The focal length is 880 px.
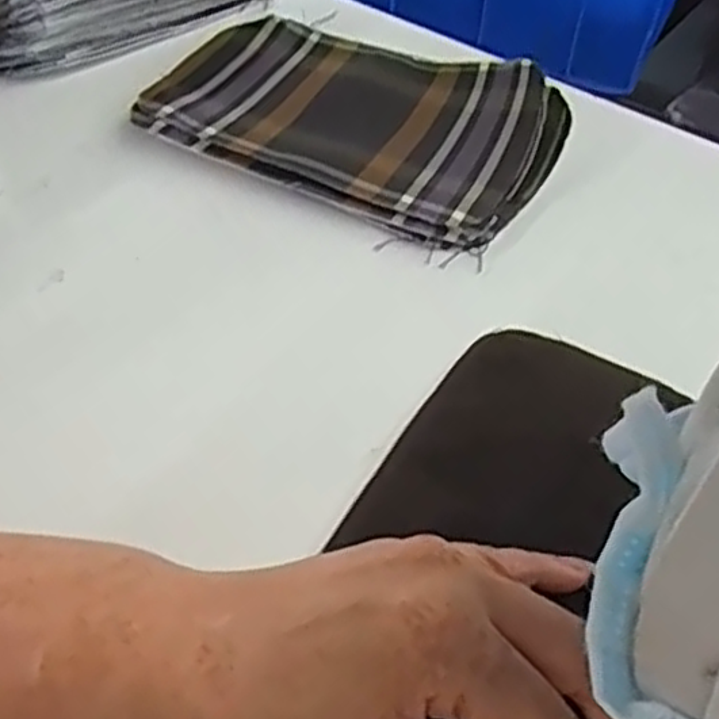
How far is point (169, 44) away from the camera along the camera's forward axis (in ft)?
1.72

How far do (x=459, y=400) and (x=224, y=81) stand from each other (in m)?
0.25

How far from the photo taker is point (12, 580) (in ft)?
0.75

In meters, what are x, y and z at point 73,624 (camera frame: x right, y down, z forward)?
(-0.072, 0.067, 0.222)

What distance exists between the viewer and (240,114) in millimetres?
469

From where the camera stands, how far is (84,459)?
454 millimetres

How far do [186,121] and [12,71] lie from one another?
4.54 inches

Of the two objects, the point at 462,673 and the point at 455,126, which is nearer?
the point at 462,673

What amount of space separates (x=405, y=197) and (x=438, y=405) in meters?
0.12

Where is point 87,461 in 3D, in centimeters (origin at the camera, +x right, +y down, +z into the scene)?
(-14.1, 5.3, 45.4)

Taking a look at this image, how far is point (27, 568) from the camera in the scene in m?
0.23

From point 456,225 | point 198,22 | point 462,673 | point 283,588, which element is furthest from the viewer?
point 198,22

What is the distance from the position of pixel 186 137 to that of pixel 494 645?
1.029 feet

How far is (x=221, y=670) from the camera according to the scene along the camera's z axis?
0.725ft

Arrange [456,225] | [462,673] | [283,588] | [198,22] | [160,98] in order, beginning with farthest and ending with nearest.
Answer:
[198,22] → [160,98] → [456,225] → [283,588] → [462,673]

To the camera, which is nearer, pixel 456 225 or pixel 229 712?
pixel 229 712

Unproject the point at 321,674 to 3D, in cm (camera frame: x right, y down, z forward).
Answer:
(-0.9, 7.7, 21.7)

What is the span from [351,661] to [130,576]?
0.07 meters

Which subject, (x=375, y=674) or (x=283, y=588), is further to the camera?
(x=283, y=588)

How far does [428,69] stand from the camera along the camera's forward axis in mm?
508

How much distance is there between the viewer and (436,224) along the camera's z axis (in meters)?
0.41

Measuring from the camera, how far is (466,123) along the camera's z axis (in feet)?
1.55
